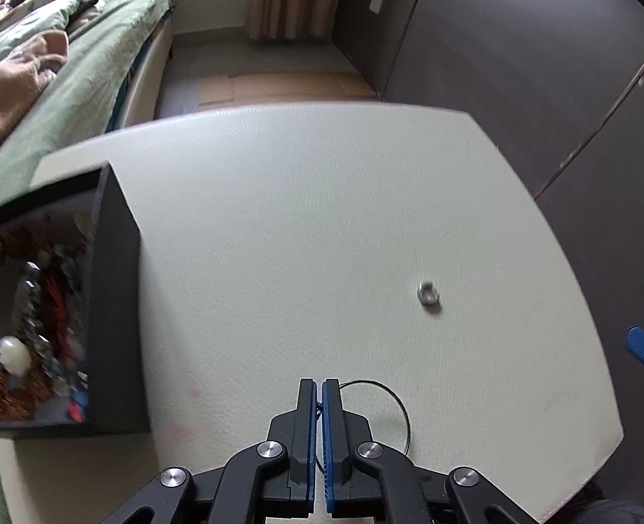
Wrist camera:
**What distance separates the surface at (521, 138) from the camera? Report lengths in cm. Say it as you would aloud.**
Fifty-six centimetres.

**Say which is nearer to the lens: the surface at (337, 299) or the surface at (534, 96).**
The surface at (337, 299).

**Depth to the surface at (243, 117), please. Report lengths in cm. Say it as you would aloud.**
Twenty-three centimetres.

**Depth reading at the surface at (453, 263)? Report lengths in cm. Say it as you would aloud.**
Nineteen centimetres.

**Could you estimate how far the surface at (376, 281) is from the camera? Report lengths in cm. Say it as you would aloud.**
Seventeen centimetres.

